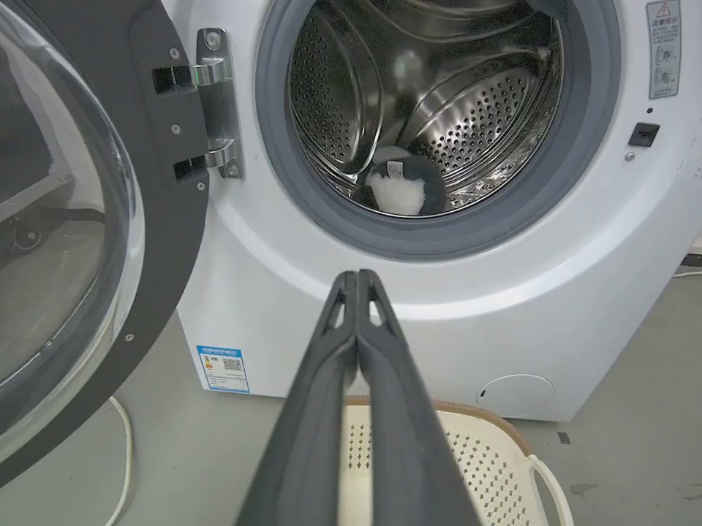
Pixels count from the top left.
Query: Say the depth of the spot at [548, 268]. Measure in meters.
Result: ~0.421 m.
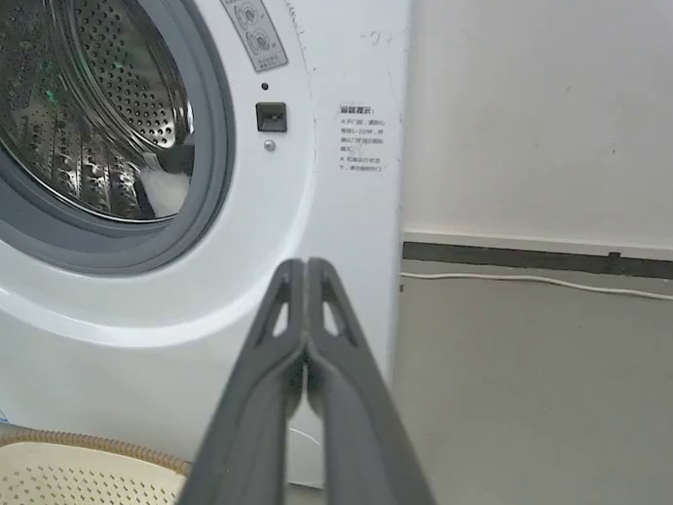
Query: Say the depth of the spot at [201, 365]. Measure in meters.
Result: ~0.485 m.
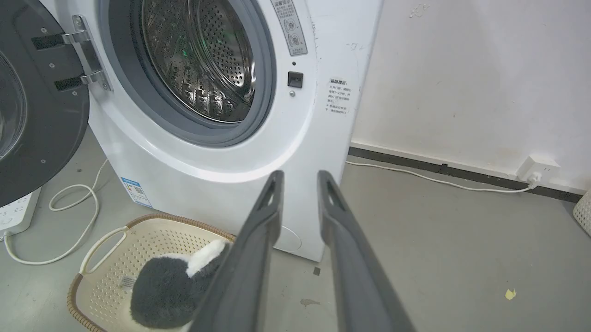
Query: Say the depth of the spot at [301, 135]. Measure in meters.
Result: ~0.371 m.
